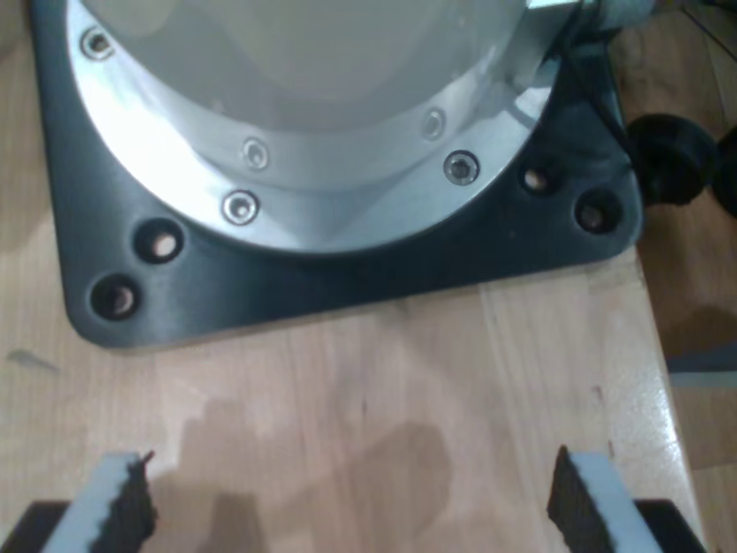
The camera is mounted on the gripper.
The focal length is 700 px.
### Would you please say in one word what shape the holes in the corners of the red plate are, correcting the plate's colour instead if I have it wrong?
Black

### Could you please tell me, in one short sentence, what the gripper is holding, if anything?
The gripper is not holding anything.

### What's the additional depth of the black base plate located at (347, 271) compared with the round metal flange located at (324, 138) in centimeters? Reply in plain English.
That's about 5.9 cm.

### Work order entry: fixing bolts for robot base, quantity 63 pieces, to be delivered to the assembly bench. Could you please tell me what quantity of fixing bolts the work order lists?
63 pieces

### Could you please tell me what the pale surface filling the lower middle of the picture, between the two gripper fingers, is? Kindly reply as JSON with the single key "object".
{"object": "wooden tabletop"}

